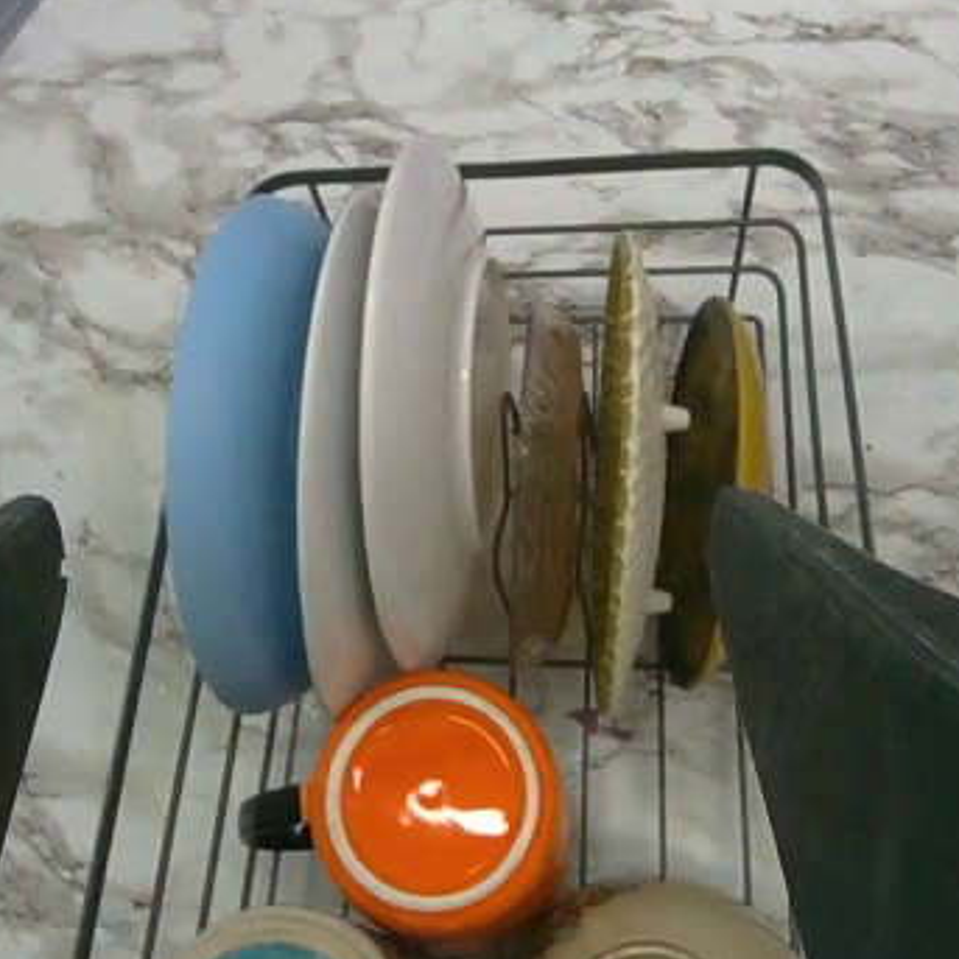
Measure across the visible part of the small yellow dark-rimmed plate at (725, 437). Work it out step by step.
Real size ≈ 13.4 cm
Edge pixels: (698, 679), (732, 303)
Size in the image = sqrt((732 - 698)^2 + (679 - 303)^2) = 378 px
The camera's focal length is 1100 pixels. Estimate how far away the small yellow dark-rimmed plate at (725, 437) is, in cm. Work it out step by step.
Depth = focal length * real size / size in the image = 1100 * 13.4 / 378 = 39.0 cm
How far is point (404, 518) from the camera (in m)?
0.339
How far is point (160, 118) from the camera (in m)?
0.695
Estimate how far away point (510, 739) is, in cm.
35.9
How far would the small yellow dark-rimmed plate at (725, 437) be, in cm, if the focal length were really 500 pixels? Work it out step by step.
Depth = focal length * real size / size in the image = 500 * 13.4 / 378 = 17.7 cm
